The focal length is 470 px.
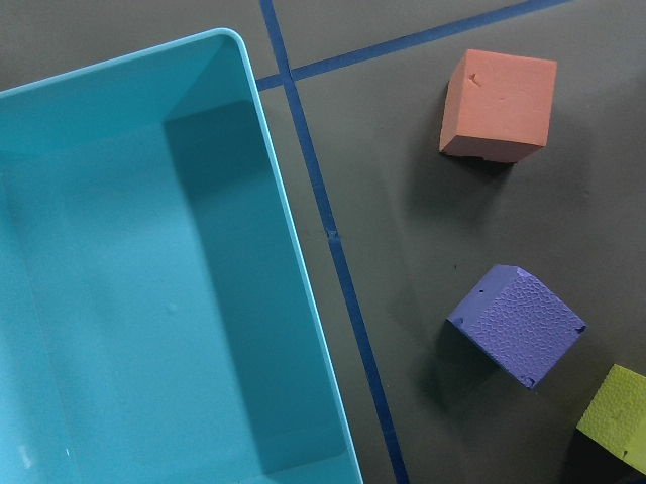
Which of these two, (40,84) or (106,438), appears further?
(106,438)

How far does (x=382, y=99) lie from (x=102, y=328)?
300 millimetres

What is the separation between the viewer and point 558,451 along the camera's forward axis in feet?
1.25

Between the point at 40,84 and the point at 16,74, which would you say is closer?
the point at 40,84

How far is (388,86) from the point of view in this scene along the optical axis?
1.267 ft

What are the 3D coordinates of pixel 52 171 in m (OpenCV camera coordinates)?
(-0.226, -0.060, 0.391)

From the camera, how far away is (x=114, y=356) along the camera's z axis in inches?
15.35

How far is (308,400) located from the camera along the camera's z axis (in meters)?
0.39

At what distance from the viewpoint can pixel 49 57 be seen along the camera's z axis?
39.3cm

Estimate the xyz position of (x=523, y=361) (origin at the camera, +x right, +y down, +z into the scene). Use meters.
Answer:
(0.139, 0.082, 0.325)

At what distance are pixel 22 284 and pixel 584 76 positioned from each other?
49.3 centimetres

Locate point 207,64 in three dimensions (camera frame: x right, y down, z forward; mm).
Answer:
(-78, -122, 317)

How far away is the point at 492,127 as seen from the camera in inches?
12.87

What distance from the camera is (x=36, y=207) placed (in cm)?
39.2

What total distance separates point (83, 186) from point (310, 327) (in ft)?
0.73

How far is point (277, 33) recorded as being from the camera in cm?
38.9

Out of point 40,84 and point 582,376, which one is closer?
point 40,84

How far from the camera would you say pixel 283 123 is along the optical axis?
388 millimetres

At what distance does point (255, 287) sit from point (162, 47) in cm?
19.1

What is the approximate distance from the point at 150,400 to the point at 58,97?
0.799 ft

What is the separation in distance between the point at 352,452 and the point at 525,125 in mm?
246
